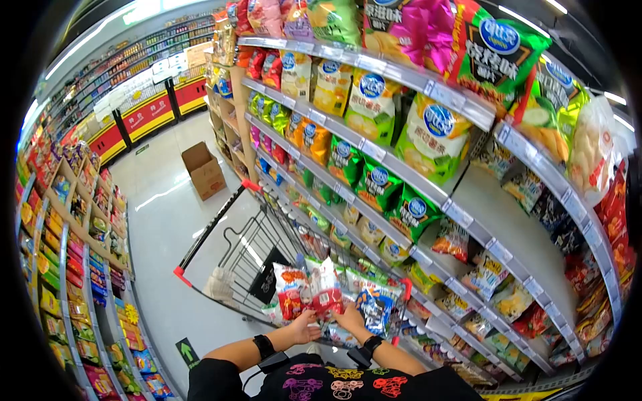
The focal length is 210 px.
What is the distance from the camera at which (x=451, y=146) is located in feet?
1.360

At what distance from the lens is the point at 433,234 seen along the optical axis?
0.682m

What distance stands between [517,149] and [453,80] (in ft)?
0.637

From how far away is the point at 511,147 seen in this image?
279 mm

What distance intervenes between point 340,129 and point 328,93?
0.151m

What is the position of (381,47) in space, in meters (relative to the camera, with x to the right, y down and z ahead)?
(0.127, -0.365, 0.381)

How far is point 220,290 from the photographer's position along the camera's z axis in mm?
571

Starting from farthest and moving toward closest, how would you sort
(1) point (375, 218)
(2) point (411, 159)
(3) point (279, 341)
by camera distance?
1. (1) point (375, 218)
2. (2) point (411, 159)
3. (3) point (279, 341)

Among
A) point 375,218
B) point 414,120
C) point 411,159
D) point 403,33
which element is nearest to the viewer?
point 403,33

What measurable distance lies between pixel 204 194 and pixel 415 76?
199.9cm

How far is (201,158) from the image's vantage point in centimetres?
188.5

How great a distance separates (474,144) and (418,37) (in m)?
0.519

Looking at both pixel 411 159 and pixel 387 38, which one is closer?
pixel 387 38

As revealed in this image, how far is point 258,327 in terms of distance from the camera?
1185 millimetres

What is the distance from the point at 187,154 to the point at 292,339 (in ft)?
6.811

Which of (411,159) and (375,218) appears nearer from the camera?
(411,159)

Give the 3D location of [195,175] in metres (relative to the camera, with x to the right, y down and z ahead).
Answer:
(-1.209, -0.225, 1.583)

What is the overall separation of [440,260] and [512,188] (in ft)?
1.279

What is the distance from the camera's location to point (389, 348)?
16.19 inches

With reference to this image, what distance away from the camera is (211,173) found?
174.8cm

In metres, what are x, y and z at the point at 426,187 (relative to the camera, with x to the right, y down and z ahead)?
(0.265, -0.032, 0.515)

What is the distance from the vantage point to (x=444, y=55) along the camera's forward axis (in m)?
0.375

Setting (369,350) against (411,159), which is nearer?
(369,350)
